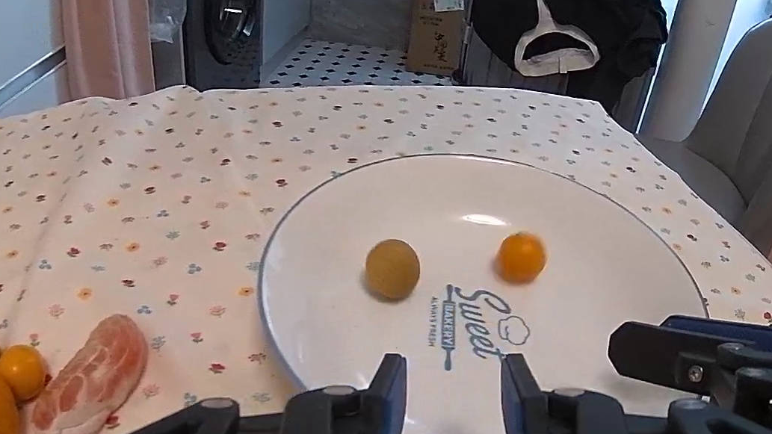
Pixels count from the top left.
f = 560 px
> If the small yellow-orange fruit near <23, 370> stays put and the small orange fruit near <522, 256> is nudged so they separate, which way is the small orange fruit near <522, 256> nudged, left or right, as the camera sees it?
right
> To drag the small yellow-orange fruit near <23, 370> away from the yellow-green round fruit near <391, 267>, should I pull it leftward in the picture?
yes
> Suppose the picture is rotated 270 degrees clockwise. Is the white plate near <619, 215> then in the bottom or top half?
top
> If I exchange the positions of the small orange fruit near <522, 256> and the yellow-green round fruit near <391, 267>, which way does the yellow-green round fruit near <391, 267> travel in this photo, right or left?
right
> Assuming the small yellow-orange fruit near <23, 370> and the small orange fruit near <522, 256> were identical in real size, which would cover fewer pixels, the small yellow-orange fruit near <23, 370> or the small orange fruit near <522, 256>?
the small orange fruit
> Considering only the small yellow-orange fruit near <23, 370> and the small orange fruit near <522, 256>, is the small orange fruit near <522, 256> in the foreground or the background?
the background
